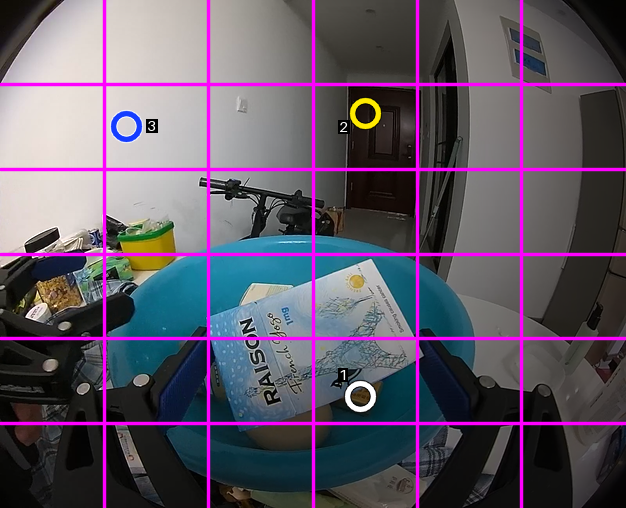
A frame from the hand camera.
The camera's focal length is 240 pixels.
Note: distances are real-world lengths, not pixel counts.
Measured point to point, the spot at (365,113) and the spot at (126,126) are 3722 millimetres apart.
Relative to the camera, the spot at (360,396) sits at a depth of 192 millimetres.
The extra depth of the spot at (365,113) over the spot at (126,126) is 2787 millimetres.
